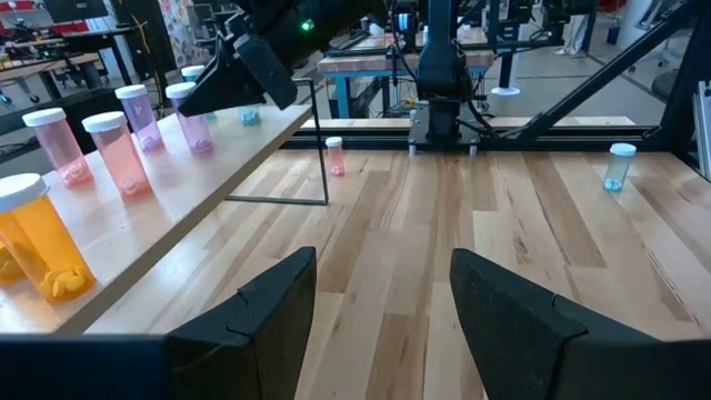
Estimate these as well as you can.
TCP to the light pink bottle at pixel x=48, y=120, side/vertical/depth components?
[A] right 25.4 cm, down 2.1 cm and forward 18.7 cm
[B] right 25.4 cm, up 2.1 cm and forward 18.7 cm
[C] left 25.4 cm, down 2.1 cm and forward 18.7 cm
[D] left 25.4 cm, up 2.1 cm and forward 18.7 cm
[D]
gripper has to go left to reach the orange medicine bottle at pixel x=36, y=238?
[A] No
[B] Yes
[B]
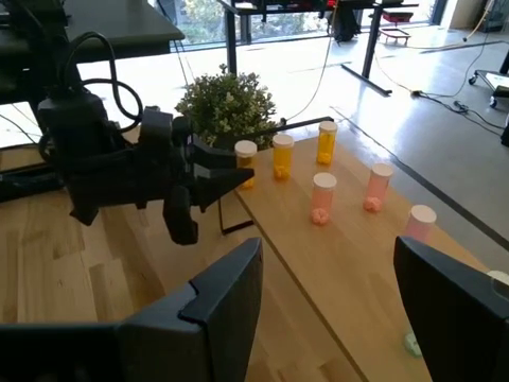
gripper has to go left to reach the light pink bottle at pixel x=423, y=215?
[A] Yes
[B] No
[B]
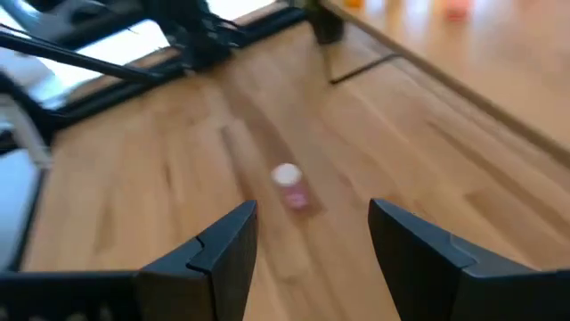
gripper has to go left to reach the light pink bottle at pixel x=288, y=175?
[A] No
[B] Yes
[B]
